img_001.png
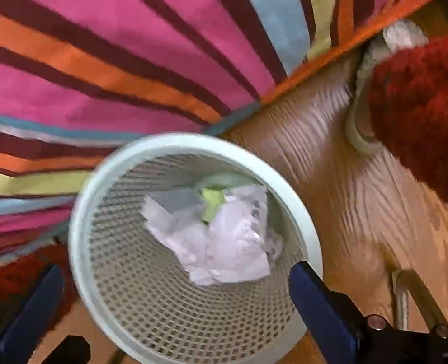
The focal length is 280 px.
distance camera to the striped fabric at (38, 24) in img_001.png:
0.082m
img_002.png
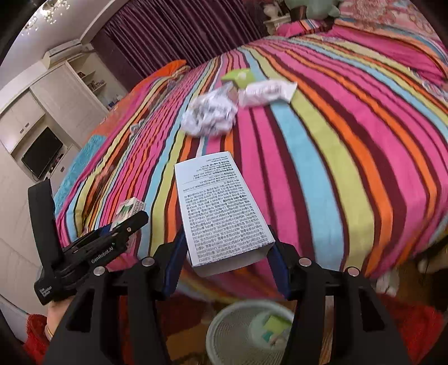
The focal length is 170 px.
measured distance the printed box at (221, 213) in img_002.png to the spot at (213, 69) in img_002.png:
0.992m
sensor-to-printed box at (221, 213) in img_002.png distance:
0.101m
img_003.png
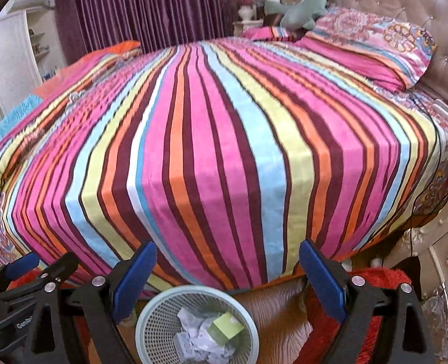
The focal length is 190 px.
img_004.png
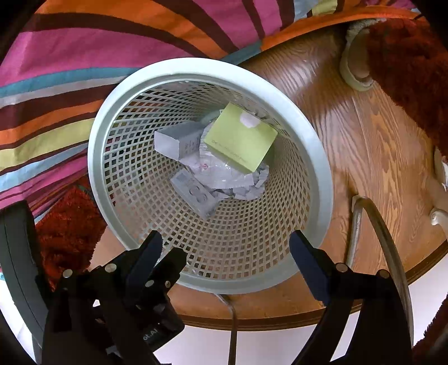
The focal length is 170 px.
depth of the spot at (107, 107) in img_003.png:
0.397m
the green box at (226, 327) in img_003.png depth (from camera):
0.324m
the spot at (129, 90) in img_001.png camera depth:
0.160m
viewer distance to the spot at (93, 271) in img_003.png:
0.292m
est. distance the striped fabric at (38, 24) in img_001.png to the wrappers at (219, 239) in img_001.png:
0.298m
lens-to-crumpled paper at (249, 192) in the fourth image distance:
0.276m
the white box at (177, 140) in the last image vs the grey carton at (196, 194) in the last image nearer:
the white box
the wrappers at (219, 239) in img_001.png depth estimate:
0.337m
